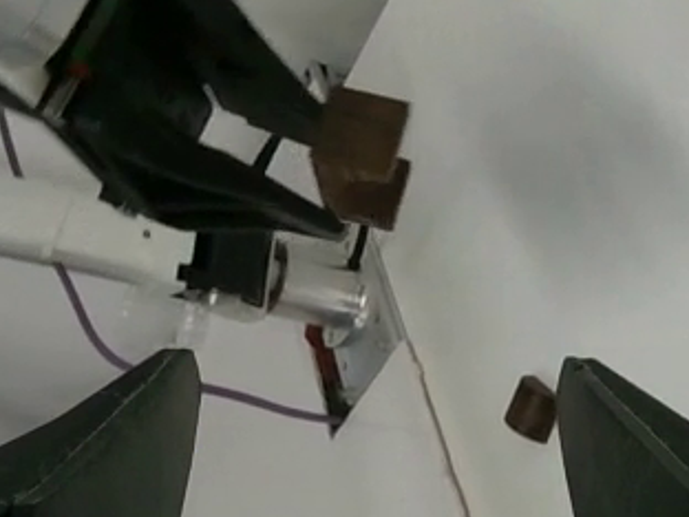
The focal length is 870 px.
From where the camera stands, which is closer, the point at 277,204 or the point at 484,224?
the point at 277,204

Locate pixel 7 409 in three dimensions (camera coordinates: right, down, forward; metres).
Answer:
(-0.495, 0.223, 1.304)

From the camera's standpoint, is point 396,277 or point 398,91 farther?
point 398,91

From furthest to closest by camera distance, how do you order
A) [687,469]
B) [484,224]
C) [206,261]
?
1. [206,261]
2. [484,224]
3. [687,469]

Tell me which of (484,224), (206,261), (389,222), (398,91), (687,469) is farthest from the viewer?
(398,91)

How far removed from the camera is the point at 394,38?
0.83 m

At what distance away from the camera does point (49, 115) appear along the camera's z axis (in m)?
0.29

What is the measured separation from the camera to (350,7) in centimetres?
97.8

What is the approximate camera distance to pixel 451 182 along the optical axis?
0.68 metres

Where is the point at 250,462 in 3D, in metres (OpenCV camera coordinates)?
(-0.095, 0.209, 0.896)

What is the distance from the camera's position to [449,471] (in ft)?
1.94

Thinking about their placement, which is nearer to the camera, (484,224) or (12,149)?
(484,224)

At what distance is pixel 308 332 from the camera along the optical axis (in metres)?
0.82

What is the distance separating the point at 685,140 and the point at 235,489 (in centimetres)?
62.1

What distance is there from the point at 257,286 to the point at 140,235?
98mm

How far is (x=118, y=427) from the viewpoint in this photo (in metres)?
0.11

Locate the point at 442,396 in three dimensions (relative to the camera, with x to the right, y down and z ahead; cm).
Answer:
(7.1, 9.9, 62.2)

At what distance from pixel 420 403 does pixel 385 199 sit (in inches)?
13.44

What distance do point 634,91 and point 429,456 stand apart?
0.931 ft

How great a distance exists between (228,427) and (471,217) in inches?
17.80

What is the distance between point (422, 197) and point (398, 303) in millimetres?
89

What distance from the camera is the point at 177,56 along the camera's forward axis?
337mm

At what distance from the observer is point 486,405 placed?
574 mm
